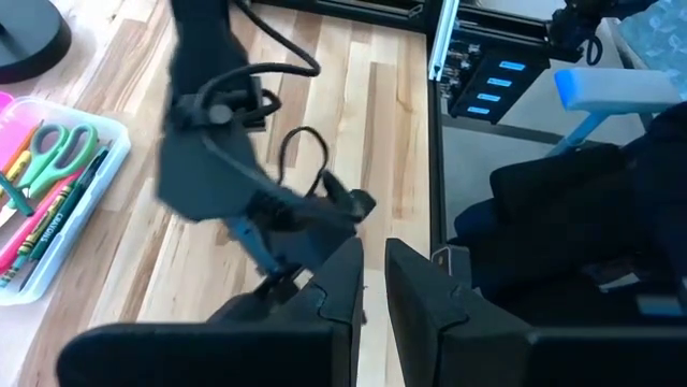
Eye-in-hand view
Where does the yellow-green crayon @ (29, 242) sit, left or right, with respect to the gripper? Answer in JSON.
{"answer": "left"}

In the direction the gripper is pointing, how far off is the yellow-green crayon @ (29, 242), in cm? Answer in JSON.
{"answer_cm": 22.6}

